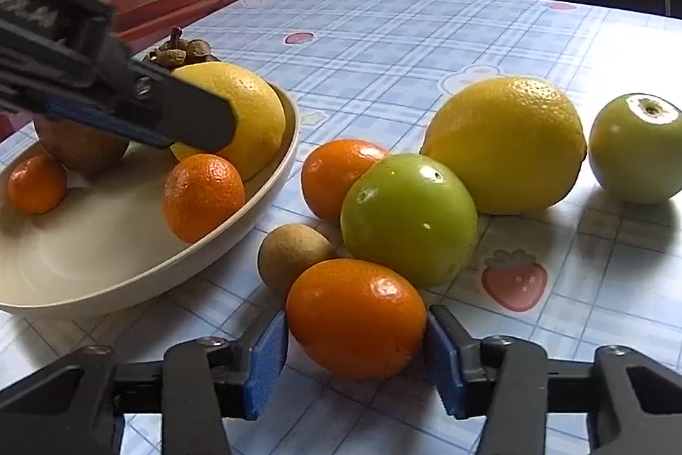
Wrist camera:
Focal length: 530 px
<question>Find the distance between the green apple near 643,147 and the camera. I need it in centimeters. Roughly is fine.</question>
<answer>17 cm</answer>
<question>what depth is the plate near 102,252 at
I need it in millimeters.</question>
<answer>220 mm</answer>
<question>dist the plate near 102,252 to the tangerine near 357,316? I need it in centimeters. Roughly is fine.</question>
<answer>15 cm</answer>
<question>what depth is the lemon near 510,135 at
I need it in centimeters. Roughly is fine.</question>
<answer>17 cm</answer>
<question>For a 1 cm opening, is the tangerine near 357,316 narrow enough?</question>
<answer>no</answer>
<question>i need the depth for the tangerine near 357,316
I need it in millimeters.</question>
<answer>119 mm</answer>
